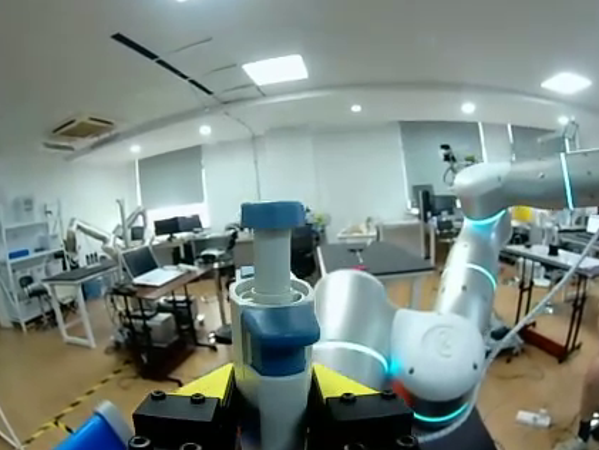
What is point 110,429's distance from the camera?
0.702 feet

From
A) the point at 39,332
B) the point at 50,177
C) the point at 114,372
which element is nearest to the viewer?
the point at 114,372

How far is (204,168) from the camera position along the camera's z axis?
5.545m

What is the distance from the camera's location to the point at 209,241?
5.168 m

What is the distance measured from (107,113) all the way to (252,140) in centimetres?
279.1

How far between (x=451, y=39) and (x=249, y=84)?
7.459 ft

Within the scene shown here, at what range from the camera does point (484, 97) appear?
3.374 m

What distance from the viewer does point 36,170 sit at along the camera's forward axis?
3402 mm

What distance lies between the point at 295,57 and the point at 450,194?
12.623 ft

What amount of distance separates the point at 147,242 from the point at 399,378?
313.0 centimetres

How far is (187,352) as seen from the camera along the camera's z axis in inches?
92.51

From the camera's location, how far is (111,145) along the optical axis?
4.067 m

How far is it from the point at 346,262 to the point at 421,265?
53.0 cm

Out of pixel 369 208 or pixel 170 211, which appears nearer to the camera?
pixel 369 208

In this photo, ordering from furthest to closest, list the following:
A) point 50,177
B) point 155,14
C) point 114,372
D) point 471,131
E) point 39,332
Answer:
point 471,131, point 50,177, point 39,332, point 114,372, point 155,14

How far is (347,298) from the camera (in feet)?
1.059

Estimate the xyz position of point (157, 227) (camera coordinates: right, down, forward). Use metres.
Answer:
(-2.871, 0.004, 5.652)

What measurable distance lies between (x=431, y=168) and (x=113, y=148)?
561.6 centimetres

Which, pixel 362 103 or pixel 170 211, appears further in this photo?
pixel 170 211

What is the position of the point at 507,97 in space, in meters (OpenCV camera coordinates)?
(2.920, -1.833, 3.204)

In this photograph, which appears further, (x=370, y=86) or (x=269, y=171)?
(x=269, y=171)

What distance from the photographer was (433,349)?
260 mm

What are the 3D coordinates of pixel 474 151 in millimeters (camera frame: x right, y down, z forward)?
(3348, -1454, 4962)
